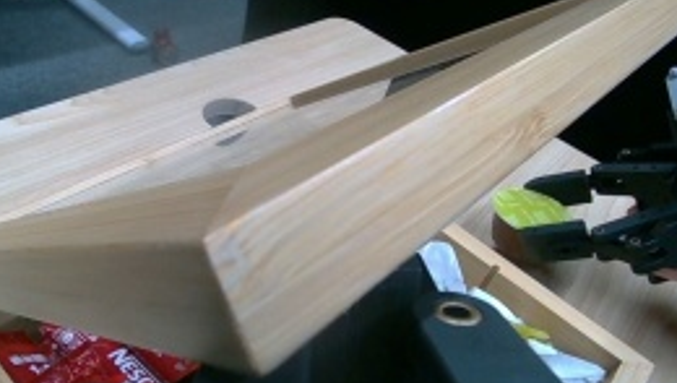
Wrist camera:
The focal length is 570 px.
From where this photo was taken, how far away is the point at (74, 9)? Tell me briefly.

Roughly 181.1 centimetres from the viewpoint.

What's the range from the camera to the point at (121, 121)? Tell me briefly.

Estimated at 42.1 centimetres.

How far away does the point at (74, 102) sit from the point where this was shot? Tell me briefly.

Somewhere near 42.2 centimetres.

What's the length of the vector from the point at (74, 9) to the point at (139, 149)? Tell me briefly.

Just about 169.9 centimetres.

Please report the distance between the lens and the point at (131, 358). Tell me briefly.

Estimated at 21.1 centimetres.

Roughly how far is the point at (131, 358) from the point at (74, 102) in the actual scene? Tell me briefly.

About 28.1 centimetres apart.

